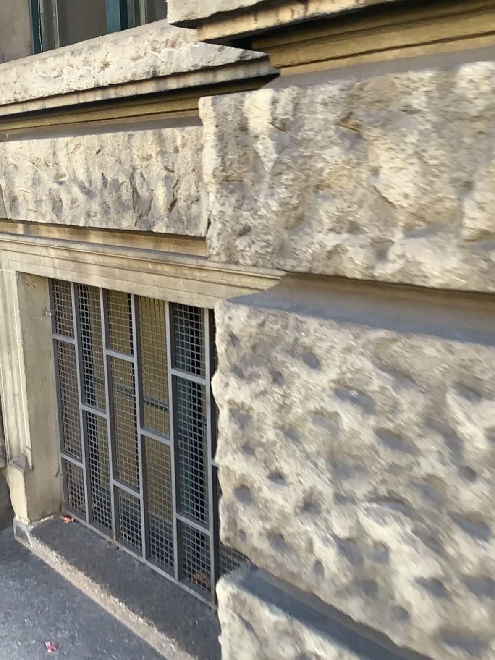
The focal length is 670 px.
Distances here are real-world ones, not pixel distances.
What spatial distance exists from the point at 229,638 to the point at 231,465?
356mm

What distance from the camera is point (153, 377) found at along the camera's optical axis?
2.15 meters

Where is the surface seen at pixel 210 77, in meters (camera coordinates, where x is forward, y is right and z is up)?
(1.44, -0.08, 0.54)

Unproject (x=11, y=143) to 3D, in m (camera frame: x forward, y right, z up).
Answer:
(2.13, -0.76, 0.60)

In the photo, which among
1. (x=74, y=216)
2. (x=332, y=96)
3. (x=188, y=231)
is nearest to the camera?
(x=332, y=96)

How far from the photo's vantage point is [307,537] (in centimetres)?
102

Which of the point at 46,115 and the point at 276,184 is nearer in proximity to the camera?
the point at 276,184

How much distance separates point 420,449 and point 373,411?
0.27 feet

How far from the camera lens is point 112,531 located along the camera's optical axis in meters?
2.49

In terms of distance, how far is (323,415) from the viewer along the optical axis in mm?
954

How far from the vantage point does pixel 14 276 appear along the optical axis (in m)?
2.42

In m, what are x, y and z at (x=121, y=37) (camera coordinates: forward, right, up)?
(1.74, -0.33, 0.76)

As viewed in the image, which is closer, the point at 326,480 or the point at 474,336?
the point at 474,336

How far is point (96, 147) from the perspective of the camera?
5.96 feet

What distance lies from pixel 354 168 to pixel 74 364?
184cm

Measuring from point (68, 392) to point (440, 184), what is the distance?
2.04 metres

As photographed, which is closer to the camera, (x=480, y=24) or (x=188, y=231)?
(x=480, y=24)

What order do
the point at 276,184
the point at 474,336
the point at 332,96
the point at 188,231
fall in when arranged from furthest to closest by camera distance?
the point at 188,231 > the point at 276,184 > the point at 332,96 > the point at 474,336

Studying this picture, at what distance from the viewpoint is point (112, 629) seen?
212 cm

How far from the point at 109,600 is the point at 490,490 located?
5.78 feet

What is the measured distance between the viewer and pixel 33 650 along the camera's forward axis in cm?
205

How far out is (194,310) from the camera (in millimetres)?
2026

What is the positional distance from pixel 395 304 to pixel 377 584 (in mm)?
391
